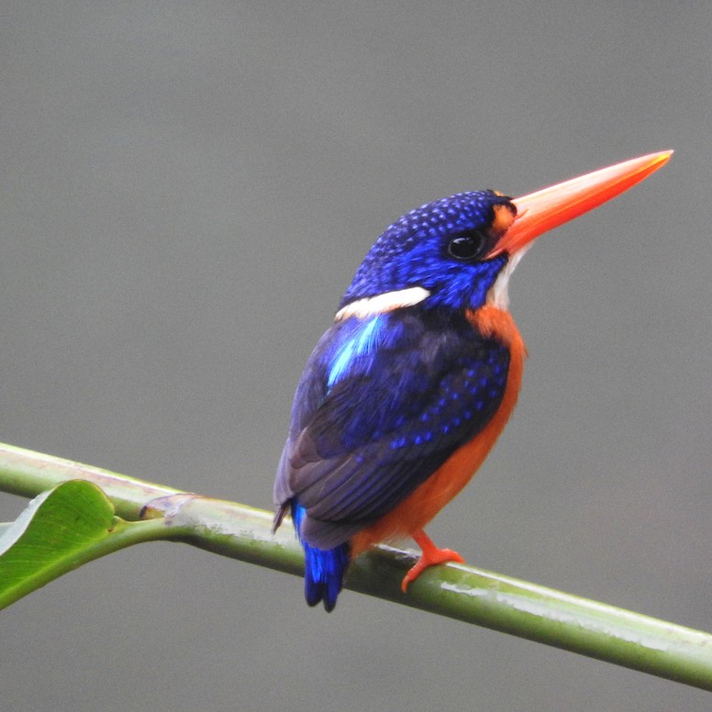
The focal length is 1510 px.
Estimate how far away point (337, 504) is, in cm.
26.7
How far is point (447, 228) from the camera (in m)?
0.301
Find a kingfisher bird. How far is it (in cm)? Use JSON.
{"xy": [417, 375], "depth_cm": 28.7}
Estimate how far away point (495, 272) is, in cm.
30.7
